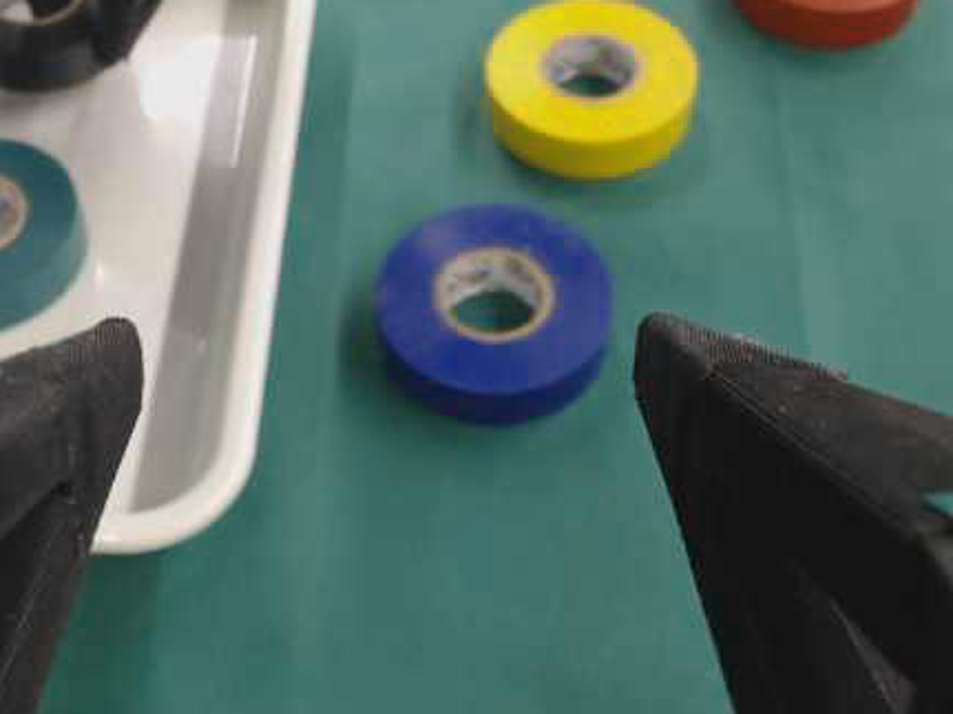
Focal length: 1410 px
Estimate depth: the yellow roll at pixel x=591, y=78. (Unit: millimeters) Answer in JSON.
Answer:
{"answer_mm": 523}
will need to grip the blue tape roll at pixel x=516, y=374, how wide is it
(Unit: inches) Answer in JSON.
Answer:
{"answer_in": 2.8}
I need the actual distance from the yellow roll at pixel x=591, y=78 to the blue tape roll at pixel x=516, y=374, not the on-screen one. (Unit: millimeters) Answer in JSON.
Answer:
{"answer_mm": 149}
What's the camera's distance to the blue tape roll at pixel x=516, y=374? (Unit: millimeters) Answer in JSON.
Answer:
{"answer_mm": 423}
